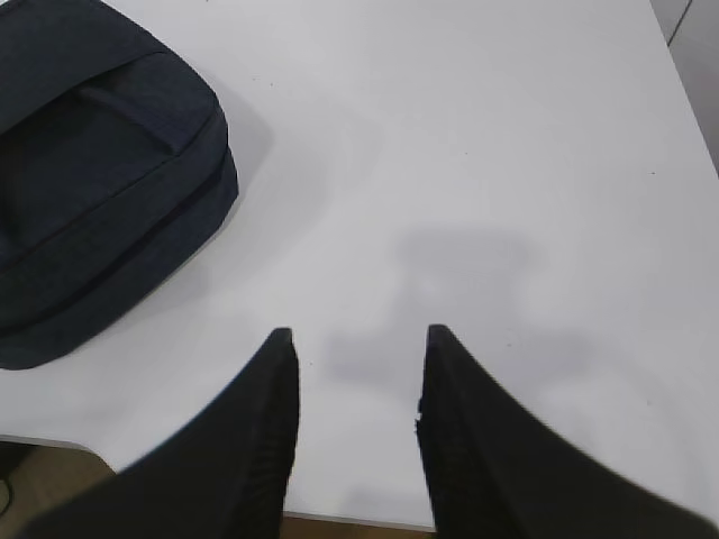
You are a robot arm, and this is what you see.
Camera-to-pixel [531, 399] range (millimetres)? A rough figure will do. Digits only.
376

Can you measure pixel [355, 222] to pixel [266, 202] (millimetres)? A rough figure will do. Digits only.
78

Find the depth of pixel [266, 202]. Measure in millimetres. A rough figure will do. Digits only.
468

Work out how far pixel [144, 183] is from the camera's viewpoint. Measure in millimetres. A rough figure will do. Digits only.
343

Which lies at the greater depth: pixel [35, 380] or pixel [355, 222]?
pixel [355, 222]

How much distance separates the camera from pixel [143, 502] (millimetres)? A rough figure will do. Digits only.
62

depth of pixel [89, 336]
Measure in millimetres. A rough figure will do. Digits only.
385

